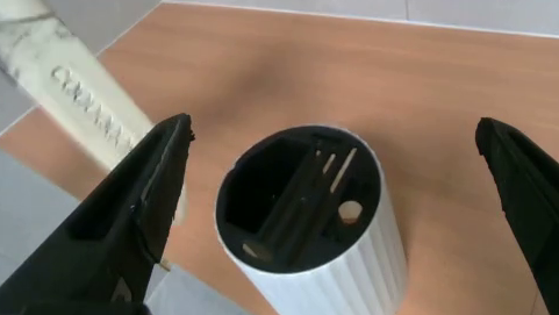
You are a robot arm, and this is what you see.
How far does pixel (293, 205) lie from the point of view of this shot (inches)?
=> 12.2 inches
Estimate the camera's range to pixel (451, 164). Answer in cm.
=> 50.5 centimetres
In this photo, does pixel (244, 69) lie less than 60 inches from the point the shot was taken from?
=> Yes
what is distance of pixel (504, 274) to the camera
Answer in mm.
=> 403 millimetres
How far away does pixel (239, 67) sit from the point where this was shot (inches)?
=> 32.5 inches
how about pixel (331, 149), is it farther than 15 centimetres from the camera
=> Yes
